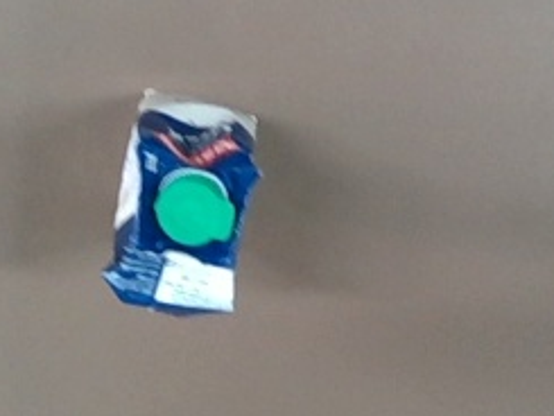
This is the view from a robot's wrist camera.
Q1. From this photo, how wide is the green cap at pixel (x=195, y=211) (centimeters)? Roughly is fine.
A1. roughly 3 centimeters

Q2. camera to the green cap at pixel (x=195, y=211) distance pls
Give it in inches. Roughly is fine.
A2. roughly 15 inches

